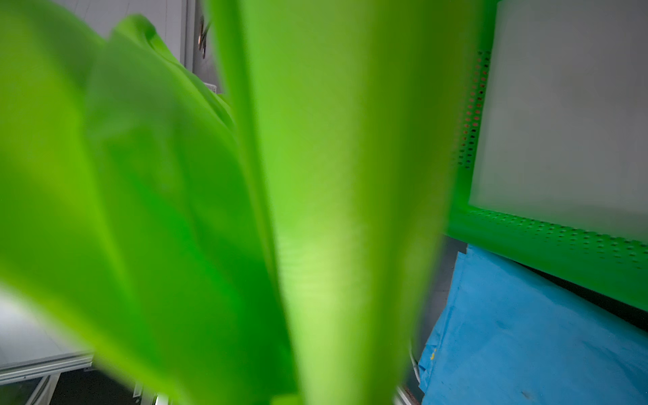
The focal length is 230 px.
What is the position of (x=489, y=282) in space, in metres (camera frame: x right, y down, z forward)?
(0.183, 0.088, 0.255)

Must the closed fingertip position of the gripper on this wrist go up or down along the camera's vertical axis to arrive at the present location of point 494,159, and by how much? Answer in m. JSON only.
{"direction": "up", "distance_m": 0.089}

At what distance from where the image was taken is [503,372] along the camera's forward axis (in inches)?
9.33

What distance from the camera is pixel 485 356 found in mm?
253

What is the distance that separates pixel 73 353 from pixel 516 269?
1175 mm

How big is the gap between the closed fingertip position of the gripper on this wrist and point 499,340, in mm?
250

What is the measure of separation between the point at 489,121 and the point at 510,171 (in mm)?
54

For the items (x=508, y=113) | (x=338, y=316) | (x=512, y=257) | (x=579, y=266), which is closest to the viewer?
(x=338, y=316)

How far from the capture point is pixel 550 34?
0.20m

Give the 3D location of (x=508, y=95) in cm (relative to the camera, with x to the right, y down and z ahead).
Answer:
(17.7, -9.5, 22.1)

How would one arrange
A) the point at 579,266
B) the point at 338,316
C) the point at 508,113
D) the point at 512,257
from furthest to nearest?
the point at 508,113 → the point at 512,257 → the point at 579,266 → the point at 338,316

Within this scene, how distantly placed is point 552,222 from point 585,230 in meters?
0.02

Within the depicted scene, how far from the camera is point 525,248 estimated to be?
0.600ft

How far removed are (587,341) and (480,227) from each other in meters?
0.11

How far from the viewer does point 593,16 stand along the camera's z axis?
0.573 ft

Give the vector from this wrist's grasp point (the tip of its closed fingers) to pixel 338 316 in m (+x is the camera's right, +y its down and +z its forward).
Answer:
(-0.002, -0.024, -0.038)

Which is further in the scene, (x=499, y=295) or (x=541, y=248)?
(x=499, y=295)

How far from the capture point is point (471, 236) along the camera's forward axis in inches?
8.45

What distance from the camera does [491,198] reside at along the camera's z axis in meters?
0.24

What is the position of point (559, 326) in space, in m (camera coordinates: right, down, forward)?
(0.208, 0.107, 0.203)

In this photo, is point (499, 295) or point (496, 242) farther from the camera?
point (499, 295)

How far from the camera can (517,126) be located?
21.3 cm

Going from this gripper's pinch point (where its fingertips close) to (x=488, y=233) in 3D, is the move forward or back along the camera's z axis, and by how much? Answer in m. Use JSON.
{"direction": "forward", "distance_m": 0.118}

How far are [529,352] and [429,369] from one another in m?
0.14

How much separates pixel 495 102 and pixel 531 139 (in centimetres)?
5.2

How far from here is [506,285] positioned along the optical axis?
0.792ft

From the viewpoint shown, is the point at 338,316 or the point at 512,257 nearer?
the point at 338,316
